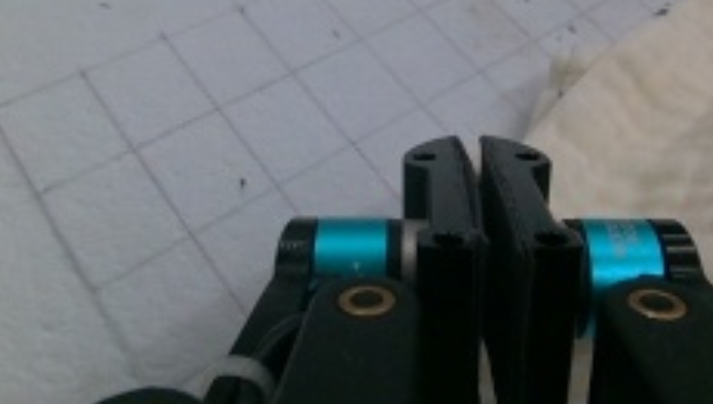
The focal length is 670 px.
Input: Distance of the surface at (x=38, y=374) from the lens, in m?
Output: In camera coordinates, the surface at (x=38, y=374) has a depth of 0.116 m.
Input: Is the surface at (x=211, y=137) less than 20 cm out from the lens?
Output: yes
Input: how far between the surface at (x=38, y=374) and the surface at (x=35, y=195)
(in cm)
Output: The direct distance between the surface at (x=38, y=374) and the surface at (x=35, y=195) works out to 3.6 cm.
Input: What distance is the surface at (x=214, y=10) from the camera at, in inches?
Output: From the viewpoint of this photo, the surface at (x=214, y=10) is 6.4 in away.
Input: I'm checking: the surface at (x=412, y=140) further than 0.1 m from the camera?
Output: yes
